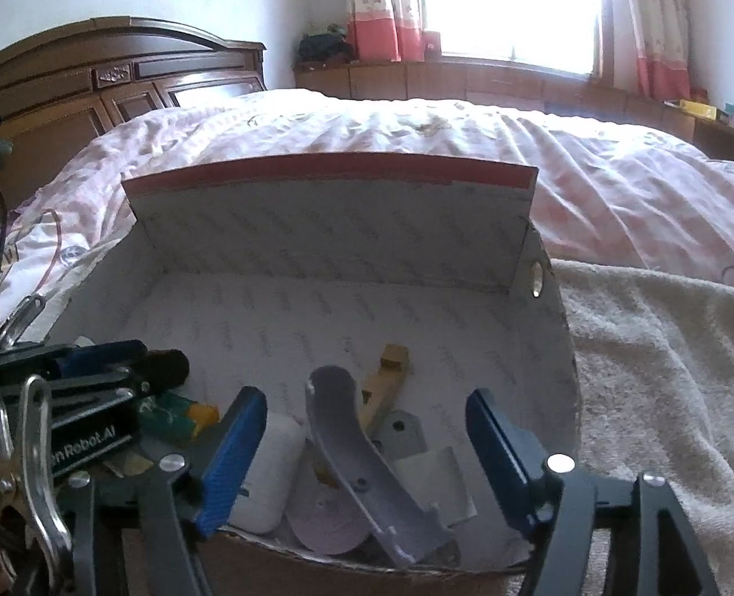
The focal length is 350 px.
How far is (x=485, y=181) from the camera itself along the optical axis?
0.512 ft

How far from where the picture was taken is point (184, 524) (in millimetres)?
53

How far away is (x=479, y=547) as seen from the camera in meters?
0.106

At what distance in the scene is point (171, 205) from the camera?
0.211 m

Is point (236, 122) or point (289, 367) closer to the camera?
point (289, 367)

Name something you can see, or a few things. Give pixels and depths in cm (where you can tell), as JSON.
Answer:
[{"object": "cream towel", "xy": [662, 367]}, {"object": "wooden headboard", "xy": [95, 79]}, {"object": "green cartoon-printed case", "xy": [168, 413], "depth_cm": 13.6}, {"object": "pale purple disc", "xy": [322, 523], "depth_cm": 11.4}]

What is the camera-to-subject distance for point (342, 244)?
0.685 ft

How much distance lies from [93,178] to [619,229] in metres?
0.744

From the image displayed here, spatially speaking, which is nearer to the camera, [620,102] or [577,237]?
[577,237]

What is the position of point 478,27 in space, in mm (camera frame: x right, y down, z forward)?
(854, -2061, 1947)

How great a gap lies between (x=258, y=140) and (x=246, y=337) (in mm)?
434

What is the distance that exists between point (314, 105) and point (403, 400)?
1.151m

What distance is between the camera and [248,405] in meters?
0.096

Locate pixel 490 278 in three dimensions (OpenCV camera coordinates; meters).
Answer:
(0.074, -0.012, 0.200)

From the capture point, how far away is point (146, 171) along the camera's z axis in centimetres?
52.0

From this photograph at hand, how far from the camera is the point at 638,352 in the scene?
161 millimetres

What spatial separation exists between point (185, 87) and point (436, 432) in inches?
60.71

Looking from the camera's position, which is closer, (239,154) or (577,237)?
(577,237)
